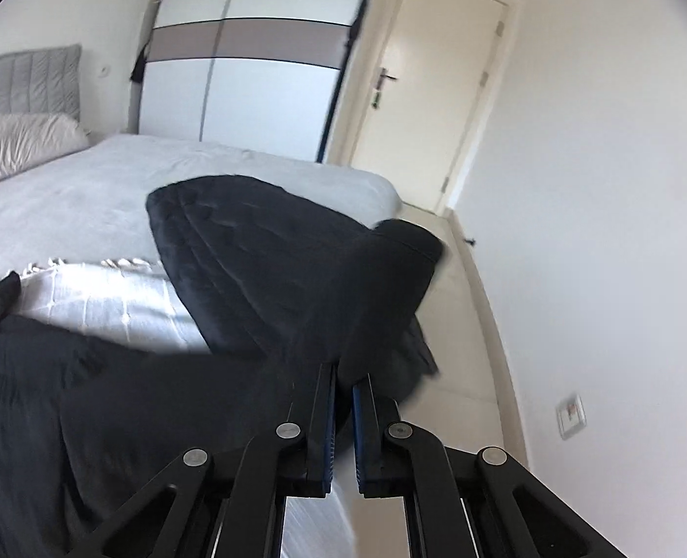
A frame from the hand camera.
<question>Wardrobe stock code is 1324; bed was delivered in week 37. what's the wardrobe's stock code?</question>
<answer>1324</answer>
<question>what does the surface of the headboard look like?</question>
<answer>It's grey and padded, with vertical channels running down it.</answer>
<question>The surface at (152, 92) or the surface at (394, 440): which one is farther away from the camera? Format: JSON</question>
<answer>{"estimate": "surface at (152, 92)"}</answer>
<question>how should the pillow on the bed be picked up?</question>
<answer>Pinch it gently near an edge or corner and lift slowly so the cover doesn't snag.</answer>
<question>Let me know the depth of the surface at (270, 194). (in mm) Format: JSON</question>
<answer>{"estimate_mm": 548}</answer>
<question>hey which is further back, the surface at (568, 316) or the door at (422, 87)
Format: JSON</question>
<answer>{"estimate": "door at (422, 87)"}</answer>
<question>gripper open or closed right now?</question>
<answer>It's nearly closed, with only a narrow gap between the fingertips.</answer>
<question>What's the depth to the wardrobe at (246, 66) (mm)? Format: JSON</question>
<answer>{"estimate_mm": 1495}</answer>
